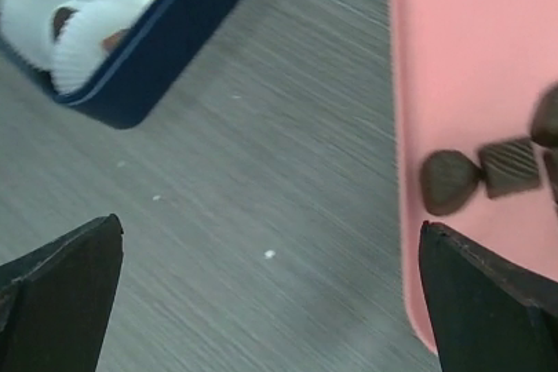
The left/right displacement of the pink tray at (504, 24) relative to the tool tip is 12.3 cm right.
For the fingertips to be even with the blue box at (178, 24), the arm must advance 17.6 cm.
To line the gripper up with the blue box, it needs to move 5.3 cm left.
